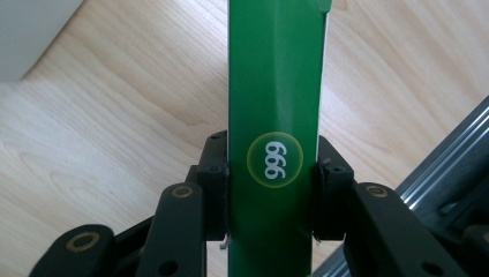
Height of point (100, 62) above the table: 0 mm.
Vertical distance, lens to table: 230 mm.
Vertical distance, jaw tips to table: 124 mm.
